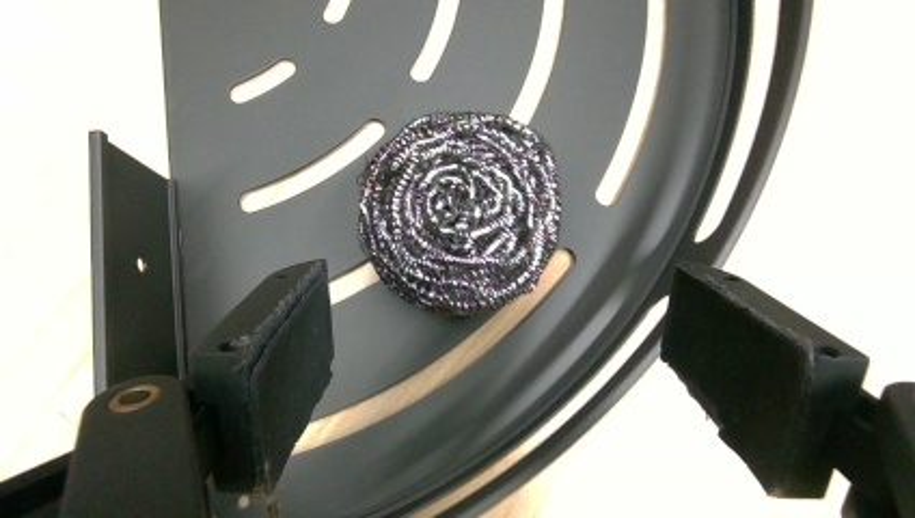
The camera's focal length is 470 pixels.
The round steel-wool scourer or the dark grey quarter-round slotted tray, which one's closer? The round steel-wool scourer
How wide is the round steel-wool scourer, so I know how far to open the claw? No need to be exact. 5 centimetres
